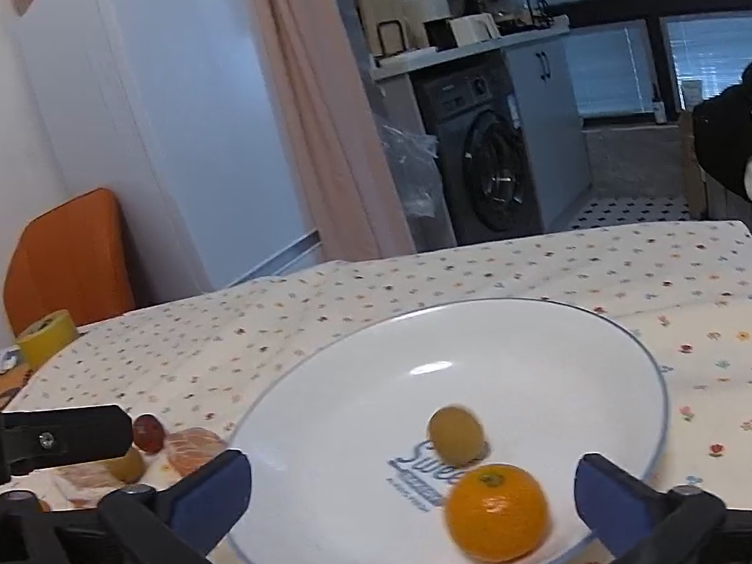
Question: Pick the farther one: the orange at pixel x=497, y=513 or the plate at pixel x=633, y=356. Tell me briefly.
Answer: The plate is deeper.

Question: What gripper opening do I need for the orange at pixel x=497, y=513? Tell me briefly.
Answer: It measures about 3.9 centimeters.

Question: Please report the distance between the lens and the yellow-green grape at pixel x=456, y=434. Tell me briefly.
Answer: Around 25.5 centimeters.

